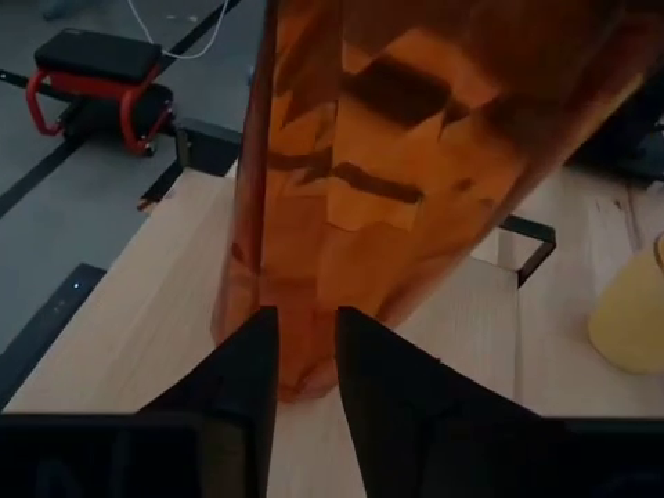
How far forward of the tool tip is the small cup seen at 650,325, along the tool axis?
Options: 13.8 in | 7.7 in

7.7 in

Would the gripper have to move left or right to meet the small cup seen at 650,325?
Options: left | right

right

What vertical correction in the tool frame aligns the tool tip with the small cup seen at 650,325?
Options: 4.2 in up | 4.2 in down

4.2 in down

